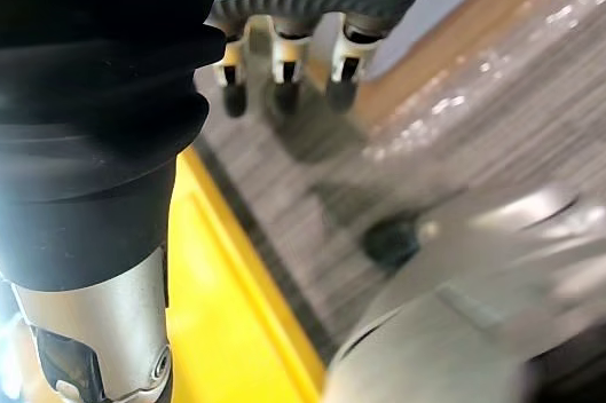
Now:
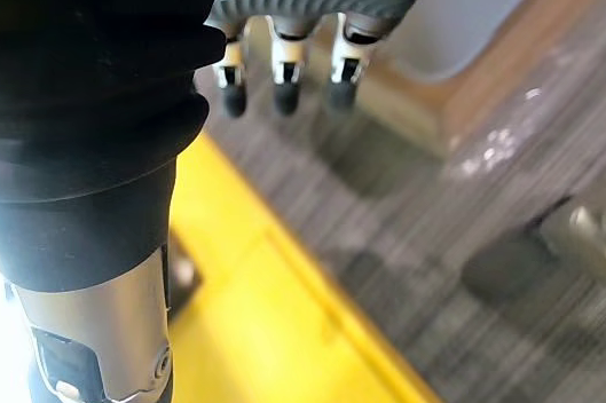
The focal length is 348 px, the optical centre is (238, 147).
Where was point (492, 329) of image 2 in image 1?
[376, 284]
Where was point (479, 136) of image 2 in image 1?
[406, 122]
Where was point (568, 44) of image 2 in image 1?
[508, 46]
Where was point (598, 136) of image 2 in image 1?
[505, 140]
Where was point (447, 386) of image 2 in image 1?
[333, 318]
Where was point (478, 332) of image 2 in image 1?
[364, 284]
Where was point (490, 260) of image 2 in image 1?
[388, 230]
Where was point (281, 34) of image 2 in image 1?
on the gripper
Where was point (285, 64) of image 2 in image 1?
on the gripper
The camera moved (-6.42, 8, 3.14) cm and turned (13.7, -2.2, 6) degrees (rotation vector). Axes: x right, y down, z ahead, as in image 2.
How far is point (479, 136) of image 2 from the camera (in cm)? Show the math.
Match in image 1: (406, 122)
Lens distortion: small
Corrected for the turn = (406, 122) rotated by (-13.7, 2.2, -6) degrees = (425, 187)
Shift in x = 425 - 479 = -54 px
Pixels from centre = 425 - 238 = 187 px
Depth = (focal length * move right - pixels from centre * move ahead) / shift = (348 * (-6.42) - 187 * 3.14) / (-54) = (-2234.16 - 587.18) / (-54) = -2821.34 / (-54) = 52.2 cm
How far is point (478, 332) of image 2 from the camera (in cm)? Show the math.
Match in image 1: (364, 284)
Lens distortion: small
Corrected for the turn = (364, 284) rotated by (-13.7, 2.2, -6) degrees = (418, 378)
Shift in x = 418 - 478 = -60 px
Pixels from centre = 418 - 238 = 180 px
Depth = (focal length * move right - pixels from centre * move ahead) / shift = (348 * (-6.42) - 180 * 3.14) / (-60) = (-2234.16 - 565.2) / (-60) = -2799.36 / (-60) = 46.7 cm
